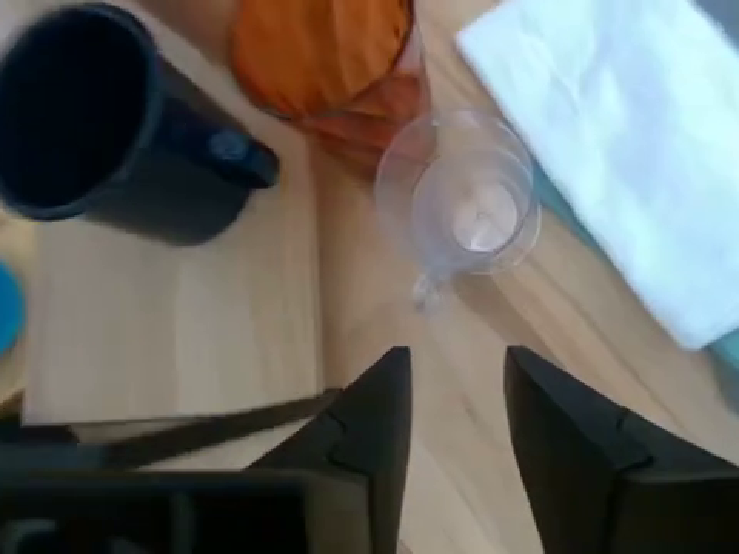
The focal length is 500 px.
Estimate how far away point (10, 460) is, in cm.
14.1
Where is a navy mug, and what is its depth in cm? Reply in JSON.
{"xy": [108, 145], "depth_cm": 28.6}
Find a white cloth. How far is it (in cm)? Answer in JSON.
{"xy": [721, 194], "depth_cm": 25.0}
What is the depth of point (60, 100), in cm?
25.4
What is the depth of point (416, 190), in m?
0.317
